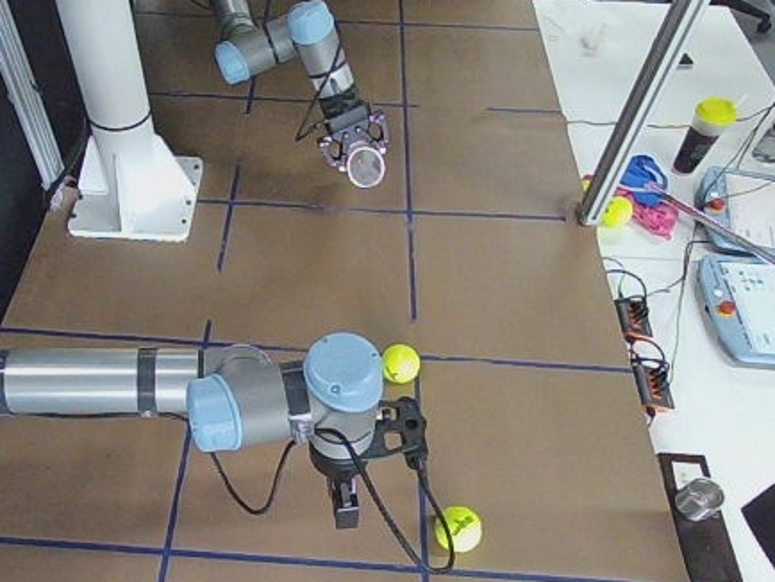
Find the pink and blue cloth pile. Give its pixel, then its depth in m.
(645, 181), 1.641 m
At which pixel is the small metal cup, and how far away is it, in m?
(697, 500), 1.076 m
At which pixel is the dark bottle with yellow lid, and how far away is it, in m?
(711, 115), 1.562 m
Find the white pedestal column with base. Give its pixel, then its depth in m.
(131, 186), 1.372 m
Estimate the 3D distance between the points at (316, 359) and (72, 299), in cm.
84.1
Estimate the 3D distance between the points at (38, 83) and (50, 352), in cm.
76.4
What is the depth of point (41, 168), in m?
1.394
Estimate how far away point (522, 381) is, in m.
1.208
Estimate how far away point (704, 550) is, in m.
1.059
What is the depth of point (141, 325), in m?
1.274
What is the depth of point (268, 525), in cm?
104.8
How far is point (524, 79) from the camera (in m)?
1.772
